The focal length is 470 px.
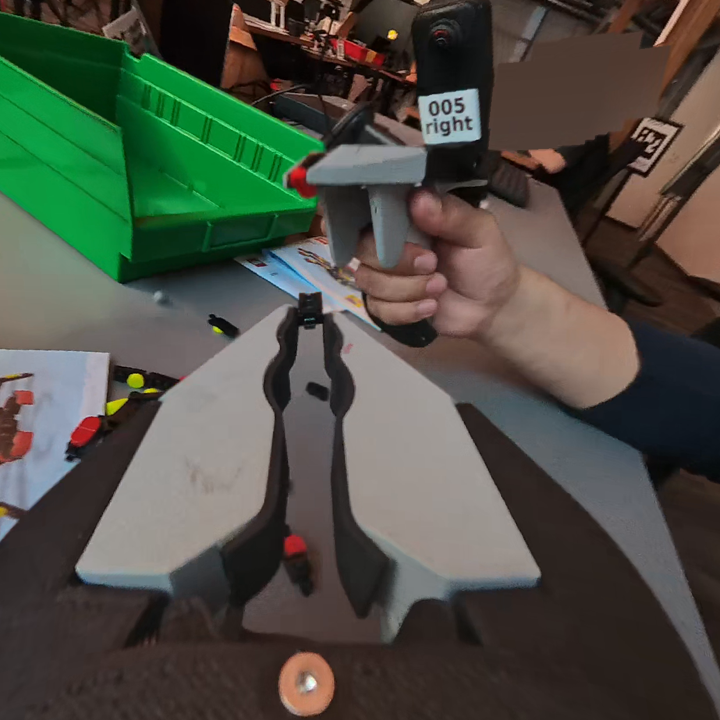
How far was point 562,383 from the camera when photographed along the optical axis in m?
0.379

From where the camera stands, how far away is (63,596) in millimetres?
58

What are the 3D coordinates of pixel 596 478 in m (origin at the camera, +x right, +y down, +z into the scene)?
(0.159, 0.082, 0.341)

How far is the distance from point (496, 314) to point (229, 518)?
0.991ft

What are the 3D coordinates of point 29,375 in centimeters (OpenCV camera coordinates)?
(-16.1, 0.8, 21.2)

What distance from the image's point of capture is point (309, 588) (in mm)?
186

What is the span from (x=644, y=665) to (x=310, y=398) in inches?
9.39

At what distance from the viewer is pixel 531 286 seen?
35.1cm

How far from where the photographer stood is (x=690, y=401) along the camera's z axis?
1.217 ft

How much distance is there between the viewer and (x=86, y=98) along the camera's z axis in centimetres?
46.7

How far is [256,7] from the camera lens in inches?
129.89

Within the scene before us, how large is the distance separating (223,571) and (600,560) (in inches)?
2.10

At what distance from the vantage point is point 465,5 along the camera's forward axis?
0.877ft

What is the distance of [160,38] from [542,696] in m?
0.831

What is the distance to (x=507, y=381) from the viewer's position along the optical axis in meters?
0.413

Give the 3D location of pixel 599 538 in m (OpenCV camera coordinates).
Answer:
(0.035, 0.026, 0.073)
